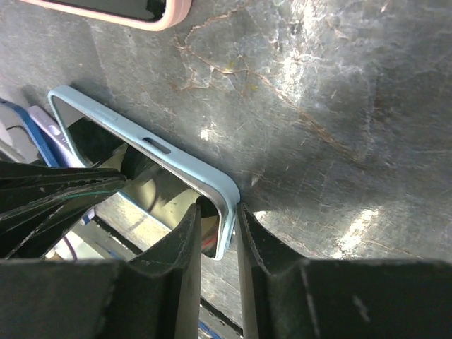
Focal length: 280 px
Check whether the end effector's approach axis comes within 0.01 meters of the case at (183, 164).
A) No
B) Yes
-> A
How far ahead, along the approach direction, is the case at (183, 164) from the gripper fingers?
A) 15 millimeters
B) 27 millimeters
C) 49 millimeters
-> A
